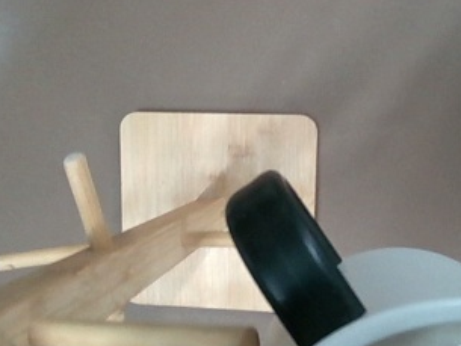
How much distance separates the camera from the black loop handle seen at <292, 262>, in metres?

0.119m from the camera.

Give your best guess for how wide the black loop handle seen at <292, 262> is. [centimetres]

Around 1.7cm across.

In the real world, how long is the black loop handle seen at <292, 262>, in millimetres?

It comes to about 36mm.

